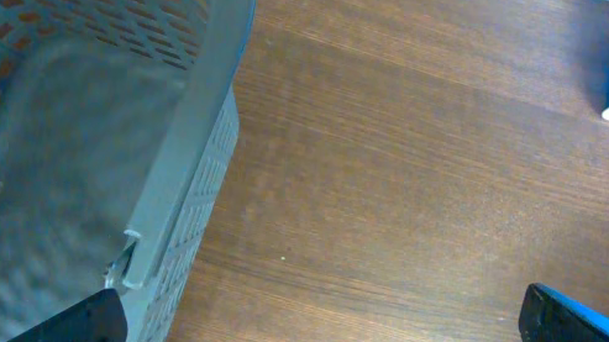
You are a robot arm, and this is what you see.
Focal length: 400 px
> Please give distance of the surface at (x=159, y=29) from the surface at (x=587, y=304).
Roughly 51.7 centimeters
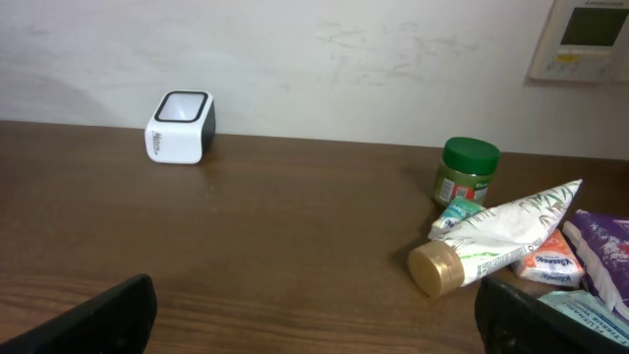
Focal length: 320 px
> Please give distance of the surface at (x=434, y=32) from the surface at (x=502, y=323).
Roughly 54.3 centimeters
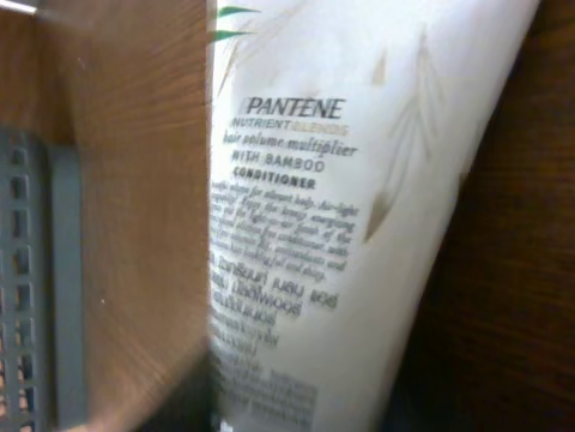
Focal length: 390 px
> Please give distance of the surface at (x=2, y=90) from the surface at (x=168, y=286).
Roughly 67.6 centimeters
